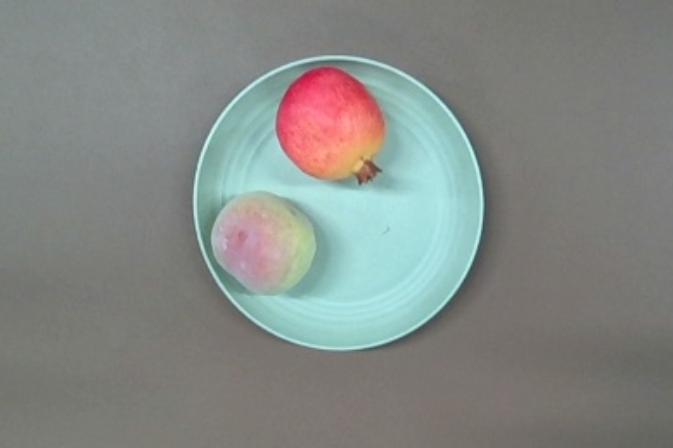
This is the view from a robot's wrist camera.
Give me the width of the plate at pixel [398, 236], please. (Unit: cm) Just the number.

22.7

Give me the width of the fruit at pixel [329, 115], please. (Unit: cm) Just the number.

7.5

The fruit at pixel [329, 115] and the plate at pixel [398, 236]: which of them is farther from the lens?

plate

